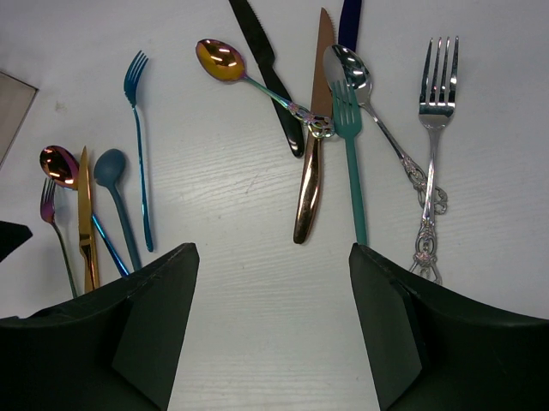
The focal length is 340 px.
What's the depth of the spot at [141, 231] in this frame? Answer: about 344 millimetres
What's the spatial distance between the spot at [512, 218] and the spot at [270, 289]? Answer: about 194 millimetres
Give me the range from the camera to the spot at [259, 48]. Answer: about 321 millimetres
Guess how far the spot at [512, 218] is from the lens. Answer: about 242 millimetres
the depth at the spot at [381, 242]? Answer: about 269 millimetres
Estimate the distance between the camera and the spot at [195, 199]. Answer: about 328 millimetres
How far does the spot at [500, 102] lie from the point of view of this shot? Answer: about 254 millimetres
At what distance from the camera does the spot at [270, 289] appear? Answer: about 293 millimetres
